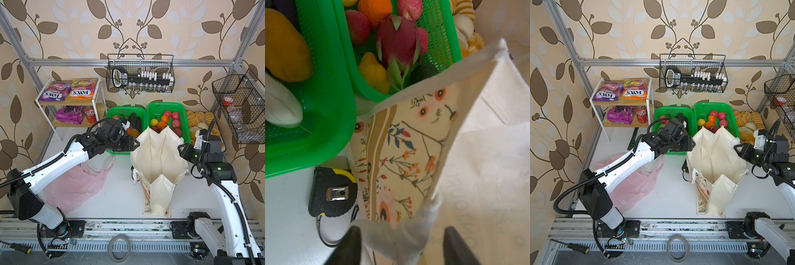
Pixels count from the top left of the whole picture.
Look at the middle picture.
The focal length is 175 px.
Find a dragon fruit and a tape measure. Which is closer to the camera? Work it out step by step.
Dragon fruit: pixel (398, 40), depth ~ 31.1 cm
Tape measure: pixel (333, 195), depth ~ 27.0 cm
Comparison: 27.0 < 31.1
Answer: tape measure
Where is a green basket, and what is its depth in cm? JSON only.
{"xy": [437, 34], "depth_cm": 41.0}
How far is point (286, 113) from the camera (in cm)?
24.2
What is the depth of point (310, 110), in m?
0.286
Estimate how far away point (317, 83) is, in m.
0.271
